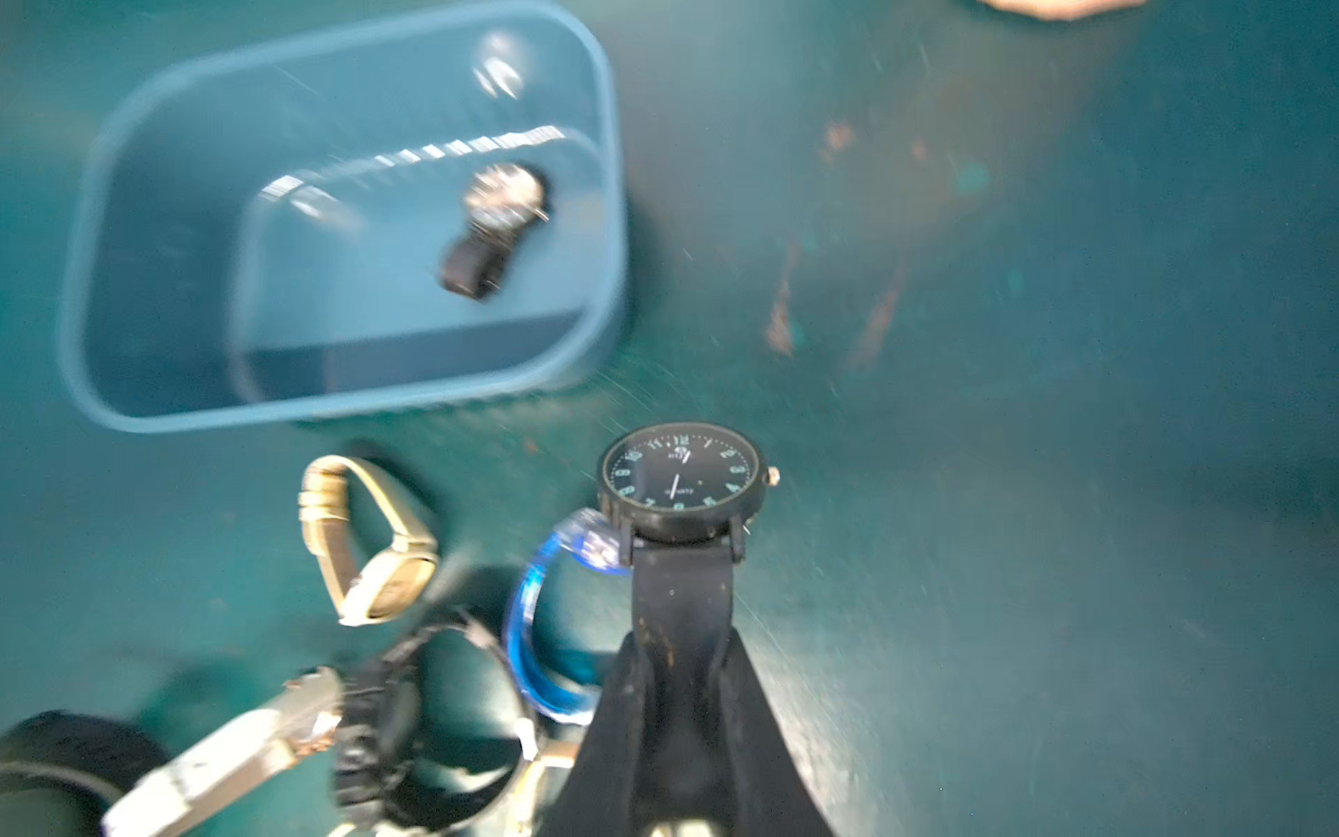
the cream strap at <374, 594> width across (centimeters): 5.0
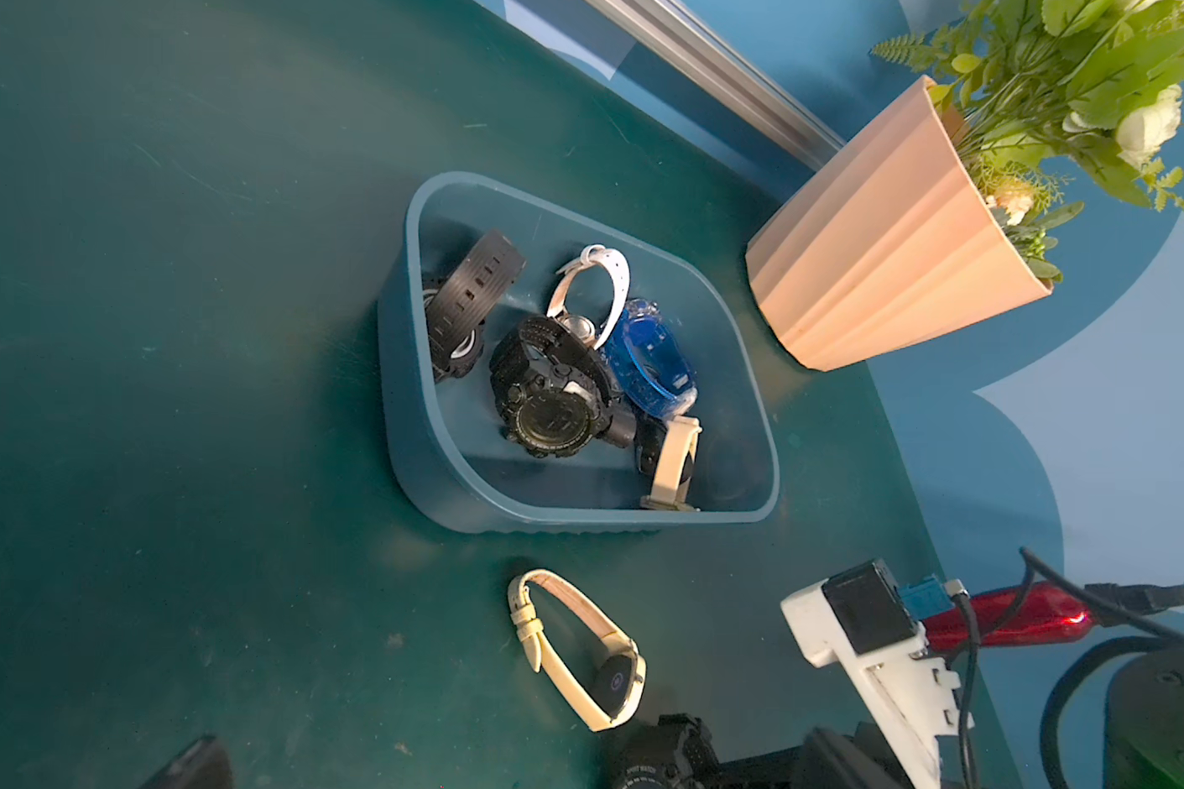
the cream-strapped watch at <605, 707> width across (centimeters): 4.2
